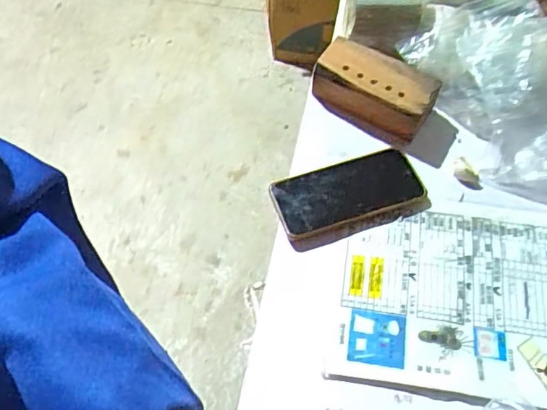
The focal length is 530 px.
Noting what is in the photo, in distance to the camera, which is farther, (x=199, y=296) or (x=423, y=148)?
(x=199, y=296)

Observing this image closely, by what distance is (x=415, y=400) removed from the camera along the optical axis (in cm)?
47.5

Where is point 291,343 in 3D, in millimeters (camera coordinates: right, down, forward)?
(18, 133, 504)

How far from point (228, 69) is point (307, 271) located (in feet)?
4.337

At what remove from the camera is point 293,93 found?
1620 millimetres

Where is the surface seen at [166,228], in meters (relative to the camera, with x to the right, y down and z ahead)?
(-0.298, 0.065, 1.465)

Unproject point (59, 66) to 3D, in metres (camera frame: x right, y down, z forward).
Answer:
(-0.699, -0.451, 1.724)

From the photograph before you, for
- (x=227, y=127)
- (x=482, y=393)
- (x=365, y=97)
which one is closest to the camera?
(x=482, y=393)

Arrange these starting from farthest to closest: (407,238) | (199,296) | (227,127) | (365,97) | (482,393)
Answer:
(227,127), (199,296), (365,97), (407,238), (482,393)

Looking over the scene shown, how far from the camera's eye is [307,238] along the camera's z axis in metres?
0.558

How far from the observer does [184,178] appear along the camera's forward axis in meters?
1.517

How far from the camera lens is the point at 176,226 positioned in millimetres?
1468

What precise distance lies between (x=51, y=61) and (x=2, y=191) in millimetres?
1626

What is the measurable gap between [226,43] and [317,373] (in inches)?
57.69

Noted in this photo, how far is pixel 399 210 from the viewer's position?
57.1cm

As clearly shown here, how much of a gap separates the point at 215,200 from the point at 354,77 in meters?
0.919

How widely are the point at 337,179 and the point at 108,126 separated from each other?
122.9 centimetres

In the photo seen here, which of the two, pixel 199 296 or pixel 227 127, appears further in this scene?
pixel 227 127

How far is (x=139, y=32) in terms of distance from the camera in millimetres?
1734

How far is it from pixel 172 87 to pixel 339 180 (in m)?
1.146

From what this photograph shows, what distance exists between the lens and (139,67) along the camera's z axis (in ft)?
5.434

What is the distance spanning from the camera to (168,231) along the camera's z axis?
1.465 m

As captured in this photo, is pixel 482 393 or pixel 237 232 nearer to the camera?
pixel 482 393
